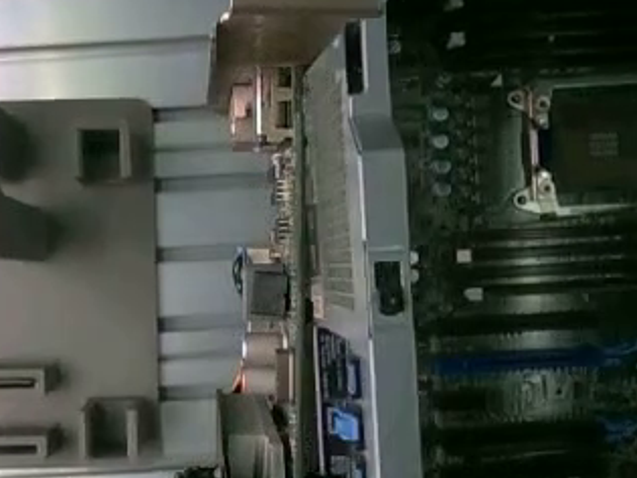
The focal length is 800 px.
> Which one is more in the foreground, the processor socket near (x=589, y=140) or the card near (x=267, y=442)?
card
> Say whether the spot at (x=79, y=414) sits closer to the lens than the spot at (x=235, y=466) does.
No
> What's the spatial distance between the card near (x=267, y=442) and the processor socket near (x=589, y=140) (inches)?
14.6
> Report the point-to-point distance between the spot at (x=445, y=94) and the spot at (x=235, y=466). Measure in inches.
13.6
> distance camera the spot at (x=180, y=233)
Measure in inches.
17.8
